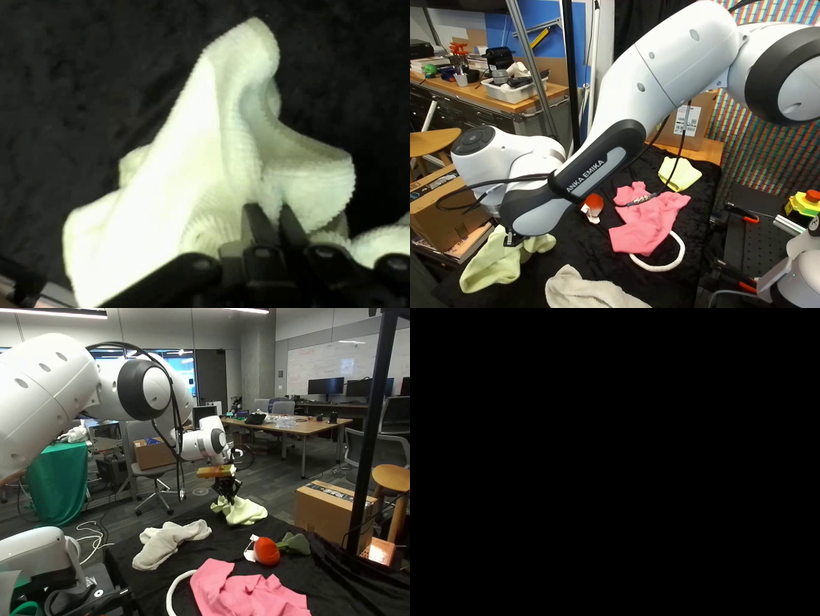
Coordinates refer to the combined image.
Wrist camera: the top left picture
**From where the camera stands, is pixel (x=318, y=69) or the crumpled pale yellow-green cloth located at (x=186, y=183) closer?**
The nearer to the camera, of pixel (x=318, y=69) and the crumpled pale yellow-green cloth located at (x=186, y=183), is the crumpled pale yellow-green cloth located at (x=186, y=183).

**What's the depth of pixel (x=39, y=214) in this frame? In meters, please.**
Pixel (x=39, y=214) appears at a camera distance of 0.281 meters.

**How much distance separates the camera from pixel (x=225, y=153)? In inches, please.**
The camera sees pixel (x=225, y=153) at a depth of 6.8 inches.

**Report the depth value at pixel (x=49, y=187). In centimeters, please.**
Pixel (x=49, y=187) lies at roughly 27.4 centimeters from the camera.

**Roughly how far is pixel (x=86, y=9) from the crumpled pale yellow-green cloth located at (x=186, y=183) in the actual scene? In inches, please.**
The vector from pixel (x=86, y=9) to the crumpled pale yellow-green cloth located at (x=186, y=183) has a length of 4.6 inches.

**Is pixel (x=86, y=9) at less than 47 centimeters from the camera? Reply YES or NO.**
YES

